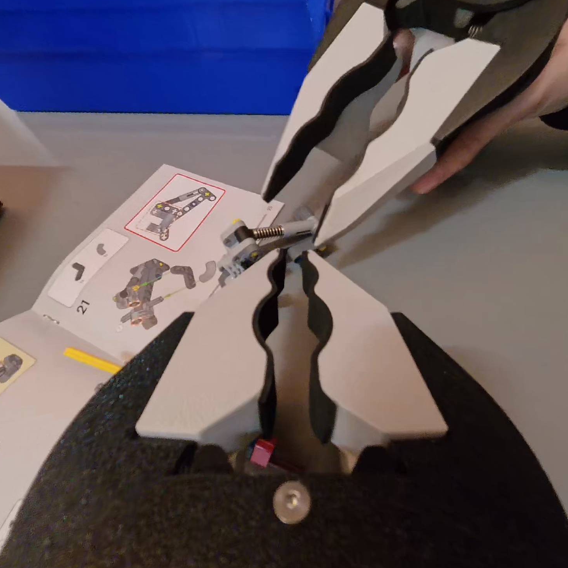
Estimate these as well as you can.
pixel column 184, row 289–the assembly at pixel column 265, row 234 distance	0.061 m
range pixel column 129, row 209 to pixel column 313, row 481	0.223 m
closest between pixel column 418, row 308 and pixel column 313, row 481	pixel column 313, row 481
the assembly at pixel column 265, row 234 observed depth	0.166 m
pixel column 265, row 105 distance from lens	0.255 m
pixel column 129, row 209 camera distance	0.225 m
